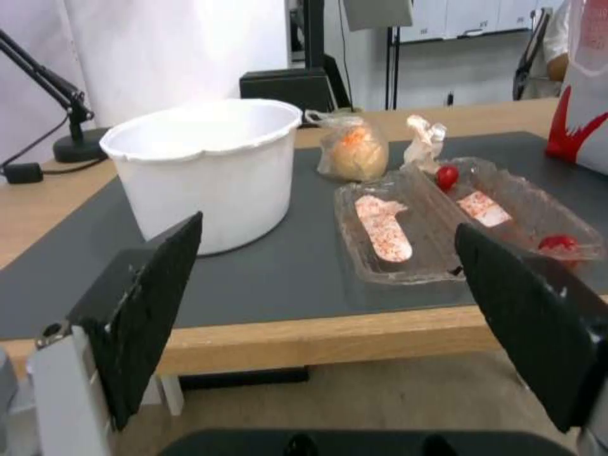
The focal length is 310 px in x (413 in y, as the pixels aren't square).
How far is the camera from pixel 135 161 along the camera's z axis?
0.274 metres

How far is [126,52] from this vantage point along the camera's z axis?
799 mm

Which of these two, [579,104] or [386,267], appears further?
[579,104]

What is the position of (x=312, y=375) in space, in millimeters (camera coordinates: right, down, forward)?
(37, 427, 1193)

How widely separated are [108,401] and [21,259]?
1.280ft

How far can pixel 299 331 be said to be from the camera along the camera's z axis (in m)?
0.247

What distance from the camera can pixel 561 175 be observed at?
43.0 cm

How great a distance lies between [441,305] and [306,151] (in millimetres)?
368

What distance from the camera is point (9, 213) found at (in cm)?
46.3

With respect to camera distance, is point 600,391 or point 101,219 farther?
point 101,219

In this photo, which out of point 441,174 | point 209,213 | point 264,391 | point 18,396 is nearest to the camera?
point 18,396

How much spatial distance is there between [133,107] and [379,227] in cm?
79.8

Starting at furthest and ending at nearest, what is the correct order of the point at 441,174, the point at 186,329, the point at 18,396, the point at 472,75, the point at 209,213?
the point at 472,75, the point at 441,174, the point at 209,213, the point at 186,329, the point at 18,396

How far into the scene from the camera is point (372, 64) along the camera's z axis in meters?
2.911

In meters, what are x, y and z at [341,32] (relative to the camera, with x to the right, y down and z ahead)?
(0.344, -1.320, 2.732)

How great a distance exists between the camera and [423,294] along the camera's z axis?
0.875ft

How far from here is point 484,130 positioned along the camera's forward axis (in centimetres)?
62.3

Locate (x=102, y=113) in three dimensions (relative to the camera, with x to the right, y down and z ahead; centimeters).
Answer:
(-56.0, -24.3, 85.1)

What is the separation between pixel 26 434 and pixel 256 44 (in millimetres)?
831

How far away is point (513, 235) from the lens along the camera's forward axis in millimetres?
301

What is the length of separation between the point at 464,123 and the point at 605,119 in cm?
28.6

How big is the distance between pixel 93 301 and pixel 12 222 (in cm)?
51.0

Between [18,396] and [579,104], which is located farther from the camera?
[579,104]
